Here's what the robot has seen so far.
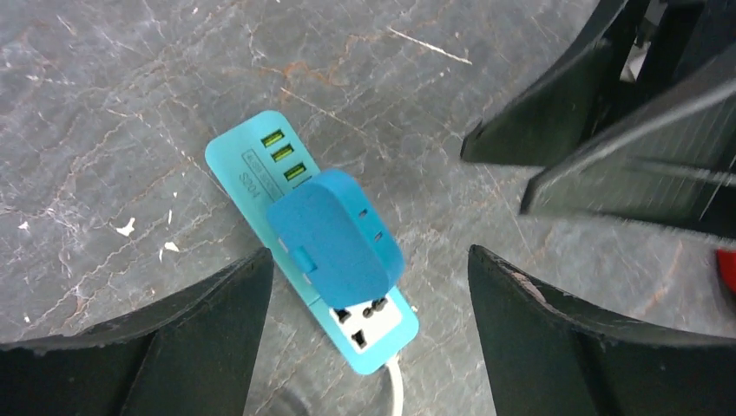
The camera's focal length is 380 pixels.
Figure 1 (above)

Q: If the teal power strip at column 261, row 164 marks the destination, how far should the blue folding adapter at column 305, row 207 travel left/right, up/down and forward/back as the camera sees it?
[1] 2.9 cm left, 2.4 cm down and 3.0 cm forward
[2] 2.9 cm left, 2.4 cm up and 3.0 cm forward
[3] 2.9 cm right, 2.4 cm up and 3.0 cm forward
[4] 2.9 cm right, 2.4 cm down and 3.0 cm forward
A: 2
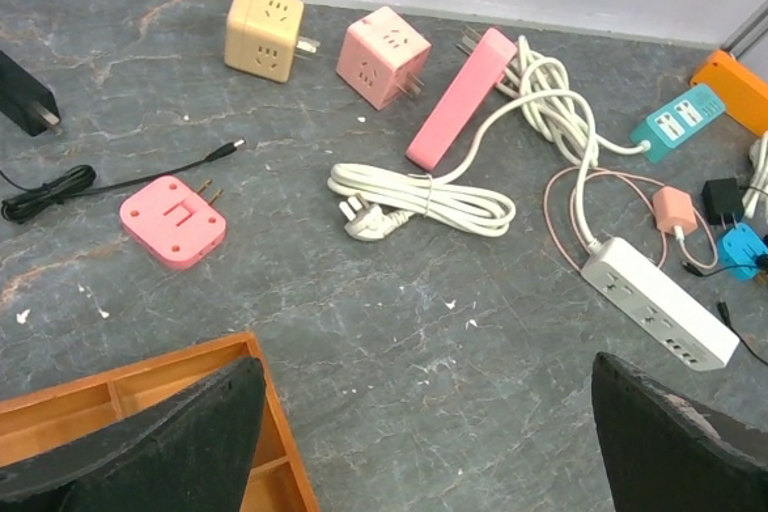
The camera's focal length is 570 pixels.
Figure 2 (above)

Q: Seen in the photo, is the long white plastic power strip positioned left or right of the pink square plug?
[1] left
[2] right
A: 2
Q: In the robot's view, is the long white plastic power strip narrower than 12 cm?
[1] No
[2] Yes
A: 2
